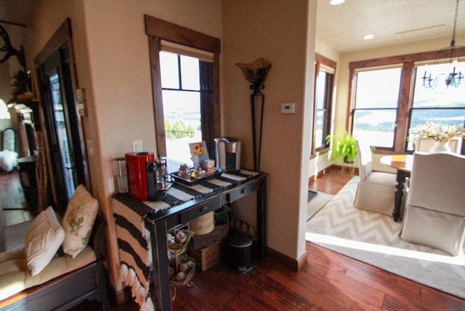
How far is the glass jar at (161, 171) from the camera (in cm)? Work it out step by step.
Edge pixels: (160, 156), (163, 190)
True size ≈ 25.2 cm
Size in the image = √((163 - 160)² + (190 - 156)²) = 34 px
Focal length ≈ 220 px
Depth = focal length · true size / size in the image = 220 · 25.2 / 34 = 163.1 cm
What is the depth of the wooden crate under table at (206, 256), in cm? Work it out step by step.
Edge pixels: (193, 258), (220, 247)
True size ≈ 27.4 cm
Size in the image = √((220 - 193)² + (258 - 247)²) = 29 px
Depth = focal length · true size / size in the image = 220 · 27.4 / 29 = 207.9 cm
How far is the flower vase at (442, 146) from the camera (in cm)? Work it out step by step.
Edge pixels: (429, 150), (451, 150)
True size ≈ 26.6 cm
Size in the image = 451 - 429 = 22 px
Depth = focal length · true size / size in the image = 220 · 26.6 / 22 = 266.0 cm
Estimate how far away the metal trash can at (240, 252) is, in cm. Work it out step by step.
Edge pixels: (241, 232), (239, 272)
True size ≈ 36.6 cm
Size in the image = √((241 - 239)² + (272 - 232)²) = 40 px
Depth = focal length · true size / size in the image = 220 · 36.6 / 40 = 201.3 cm
